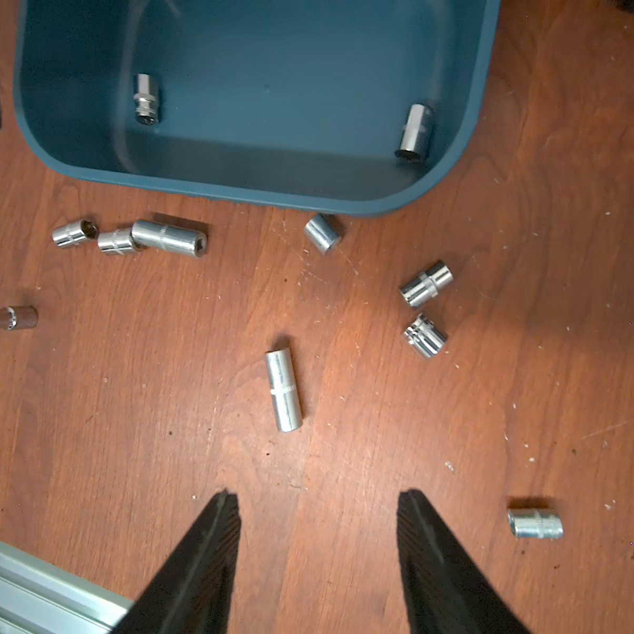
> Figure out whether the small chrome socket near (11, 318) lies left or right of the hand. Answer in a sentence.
Relative to the end effector, the small chrome socket near (11, 318) falls on the left.
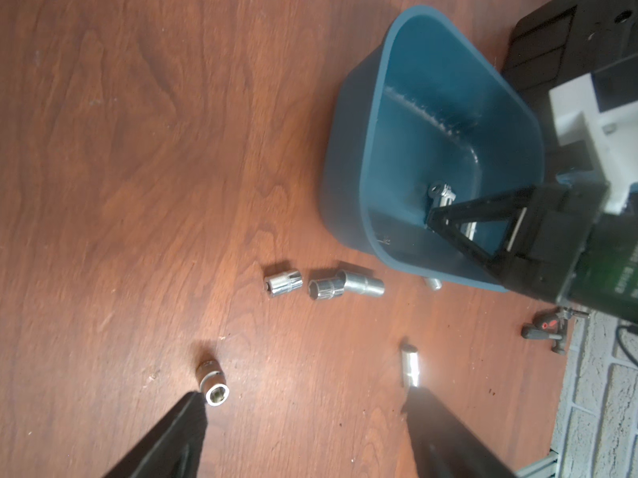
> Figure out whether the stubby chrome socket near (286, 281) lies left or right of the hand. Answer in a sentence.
Relative to the end effector, the stubby chrome socket near (286, 281) falls on the left.
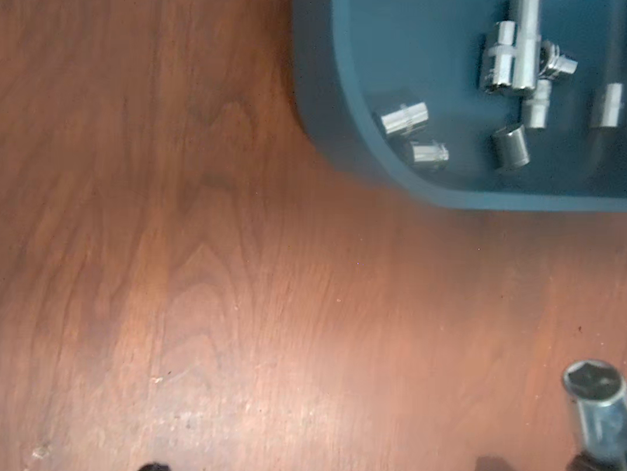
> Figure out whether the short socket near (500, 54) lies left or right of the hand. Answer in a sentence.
Relative to the end effector, the short socket near (500, 54) falls on the right.
